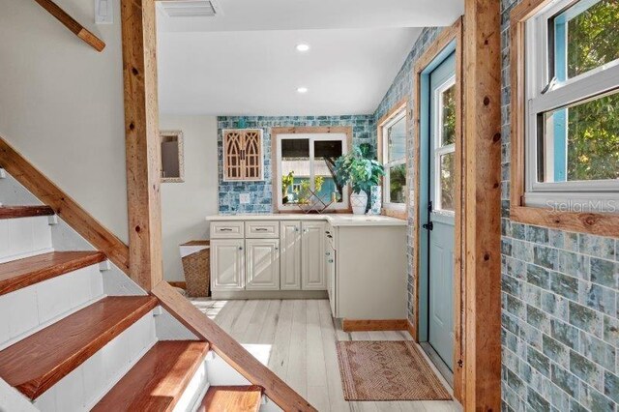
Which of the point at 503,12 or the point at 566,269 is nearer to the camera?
the point at 566,269

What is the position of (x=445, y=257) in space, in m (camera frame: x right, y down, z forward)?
(0.95, 0.36, 2.69)

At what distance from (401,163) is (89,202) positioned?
288cm

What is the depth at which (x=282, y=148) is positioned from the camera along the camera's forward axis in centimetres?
506

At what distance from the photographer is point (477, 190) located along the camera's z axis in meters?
1.77

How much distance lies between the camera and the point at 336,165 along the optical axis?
4.65m

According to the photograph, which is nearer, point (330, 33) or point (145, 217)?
point (145, 217)

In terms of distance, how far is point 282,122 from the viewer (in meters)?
5.02

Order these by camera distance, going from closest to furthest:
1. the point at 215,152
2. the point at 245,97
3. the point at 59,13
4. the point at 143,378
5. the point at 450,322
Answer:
the point at 143,378
the point at 59,13
the point at 450,322
the point at 245,97
the point at 215,152

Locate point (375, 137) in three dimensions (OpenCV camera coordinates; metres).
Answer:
(0.83, -0.86, 4.85)

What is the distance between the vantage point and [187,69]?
3.45 metres

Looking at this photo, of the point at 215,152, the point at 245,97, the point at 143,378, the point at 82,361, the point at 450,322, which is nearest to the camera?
the point at 82,361

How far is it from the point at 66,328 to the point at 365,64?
117 inches

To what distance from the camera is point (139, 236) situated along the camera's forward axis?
5.66 feet

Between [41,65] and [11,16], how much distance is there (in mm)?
246

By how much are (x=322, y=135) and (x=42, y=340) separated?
4.15 m

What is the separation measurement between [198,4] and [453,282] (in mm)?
2196

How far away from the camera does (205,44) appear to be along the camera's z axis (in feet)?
9.71

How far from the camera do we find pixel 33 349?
3.80ft

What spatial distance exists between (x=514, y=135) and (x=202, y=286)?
3864 mm

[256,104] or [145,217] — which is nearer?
[145,217]

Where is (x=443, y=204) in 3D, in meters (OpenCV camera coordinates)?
(0.99, -0.01, 2.85)

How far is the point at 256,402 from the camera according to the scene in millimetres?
1610
